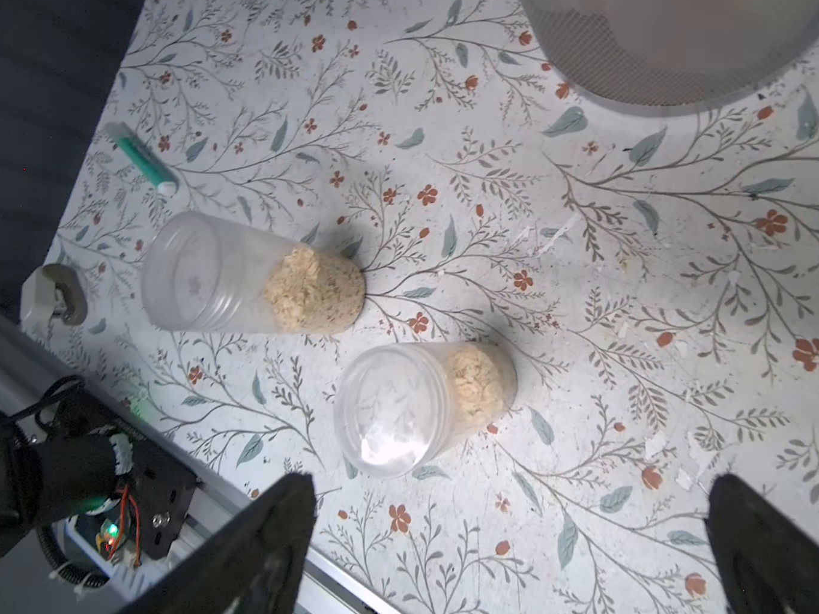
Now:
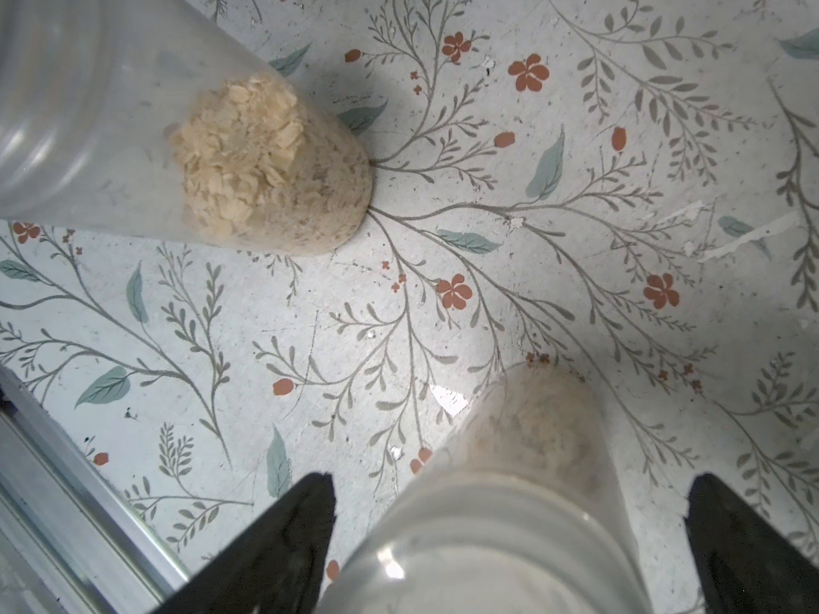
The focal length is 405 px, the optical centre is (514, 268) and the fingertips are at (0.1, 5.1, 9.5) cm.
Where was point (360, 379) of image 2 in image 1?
[382, 390]
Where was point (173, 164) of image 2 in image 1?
[266, 302]
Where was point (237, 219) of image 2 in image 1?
[298, 314]
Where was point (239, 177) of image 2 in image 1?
[295, 295]
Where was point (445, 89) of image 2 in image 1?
[389, 218]
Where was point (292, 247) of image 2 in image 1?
[328, 325]
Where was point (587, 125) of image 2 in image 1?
[462, 209]
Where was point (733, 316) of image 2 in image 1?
[562, 279]
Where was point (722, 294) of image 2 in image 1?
[554, 270]
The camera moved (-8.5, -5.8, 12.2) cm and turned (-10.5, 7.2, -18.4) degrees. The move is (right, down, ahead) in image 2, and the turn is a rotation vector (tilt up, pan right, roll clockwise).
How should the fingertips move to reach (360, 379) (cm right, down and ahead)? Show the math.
Match in image 1: (382, 390)
Lens distortion: small
With the camera's turn undone = (382, 390) rotated by (10.5, -7.2, 18.4) degrees = (307, 261)
Disparity in y = 261 - 379 = -118 px
Pixels from centre = 261 - 268 = -7 px
Depth = (focal length * move down - pixels from centre * move ahead) / disparity = (405 * (-5.8) - (-7) * 12.2) / (-118) = (-2349 - (-85.4)) / (-118) = -2263.6 / (-118) = 19.2 cm
Right of the camera: about -7.3 cm
Down from the camera: about 4.9 cm
Offset = (right, down, depth) - fingertips = (-7.3, 4.9, 19.2) - (0.1, 5.1, 9.5) = (-7.4, -0.2, 9.7) cm
If I closed now, would that point be between the fingertips? no
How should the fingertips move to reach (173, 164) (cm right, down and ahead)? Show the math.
Match in image 1: (266, 302)
Lens distortion: small, but non-square pixels can throw off triangulation
Estimated depth: about 10.4 cm
Right of the camera: about -8.8 cm
Down from the camera: about -2.5 cm
Offset = (right, down, depth) - fingertips = (-8.8, -2.5, 10.4) - (0.1, 5.1, 9.5) = (-8.9, -7.6, 0.9) cm
If I closed now, would that point be between the fingertips? no
